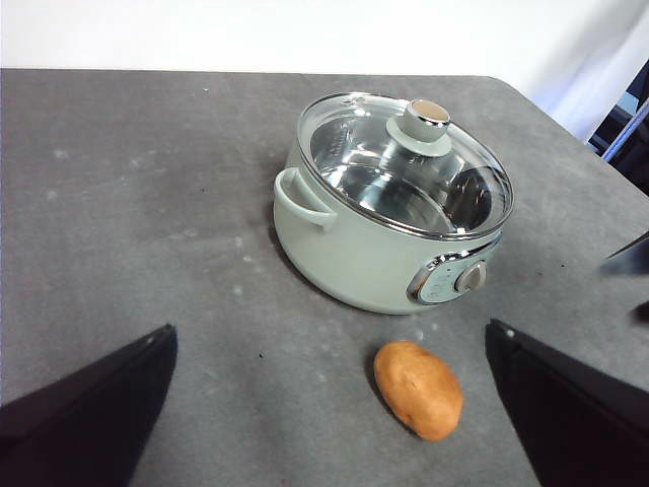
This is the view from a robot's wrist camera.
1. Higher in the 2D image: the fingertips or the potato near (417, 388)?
The fingertips.
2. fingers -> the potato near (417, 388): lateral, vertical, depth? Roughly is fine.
Right by 7 cm / down by 18 cm / forward by 21 cm.
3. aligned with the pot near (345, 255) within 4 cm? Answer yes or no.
No.
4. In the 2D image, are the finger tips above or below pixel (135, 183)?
Below.
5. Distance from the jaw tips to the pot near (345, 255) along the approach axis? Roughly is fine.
29 cm.
